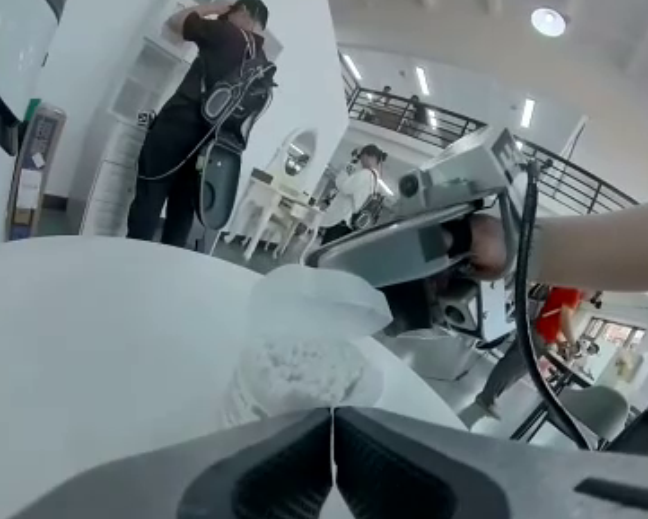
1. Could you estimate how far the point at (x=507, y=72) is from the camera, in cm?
Maybe 434.3 centimeters.
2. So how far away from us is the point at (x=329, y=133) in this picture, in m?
Roughly 3.455 meters from the viewpoint.
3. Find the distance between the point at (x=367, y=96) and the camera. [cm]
I'd say 571.7 centimeters.
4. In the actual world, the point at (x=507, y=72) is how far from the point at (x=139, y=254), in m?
The distance is about 6.860 meters.
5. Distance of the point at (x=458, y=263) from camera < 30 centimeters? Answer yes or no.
Yes.
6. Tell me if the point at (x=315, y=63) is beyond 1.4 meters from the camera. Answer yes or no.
Yes.
